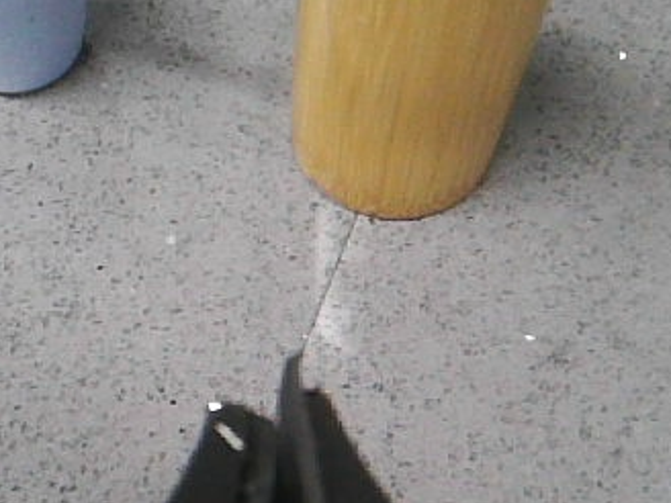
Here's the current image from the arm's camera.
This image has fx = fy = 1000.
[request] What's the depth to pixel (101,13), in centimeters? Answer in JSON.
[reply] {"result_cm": 43.0}
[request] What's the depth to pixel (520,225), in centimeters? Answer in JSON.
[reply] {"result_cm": 38.8}
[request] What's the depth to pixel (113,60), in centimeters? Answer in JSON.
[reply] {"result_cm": 41.7}
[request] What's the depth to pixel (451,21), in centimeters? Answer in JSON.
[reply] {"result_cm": 28.9}
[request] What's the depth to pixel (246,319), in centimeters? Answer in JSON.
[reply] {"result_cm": 36.2}
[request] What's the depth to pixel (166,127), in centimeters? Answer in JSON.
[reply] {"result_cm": 40.2}
